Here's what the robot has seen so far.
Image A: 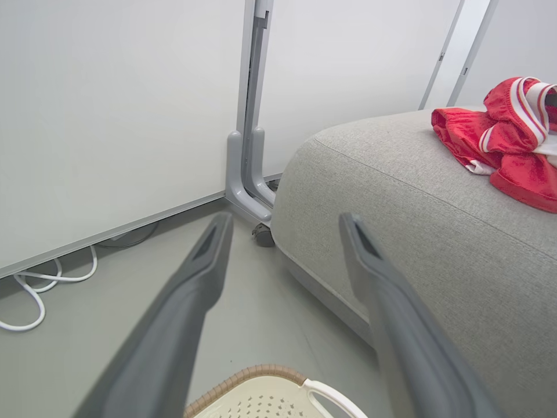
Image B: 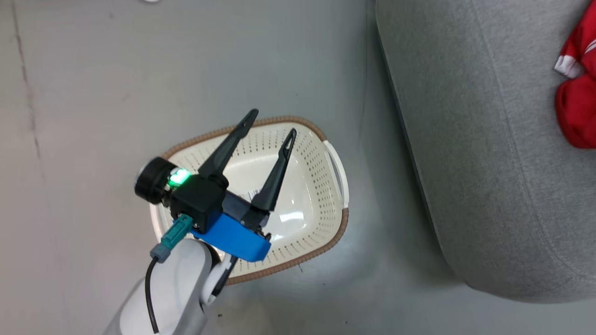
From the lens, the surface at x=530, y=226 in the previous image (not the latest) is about 28.6 centimetres away.
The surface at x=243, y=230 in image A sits 77.2 centimetres from the camera.
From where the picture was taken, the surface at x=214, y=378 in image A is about 46.0 centimetres away.
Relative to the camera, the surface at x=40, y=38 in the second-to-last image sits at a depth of 37.9 centimetres.
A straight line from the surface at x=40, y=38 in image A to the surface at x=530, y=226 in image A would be 65.3 centimetres long.
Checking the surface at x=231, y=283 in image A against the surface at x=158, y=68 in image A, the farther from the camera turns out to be the surface at x=231, y=283 in image A.
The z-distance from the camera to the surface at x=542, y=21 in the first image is 92.5 centimetres.
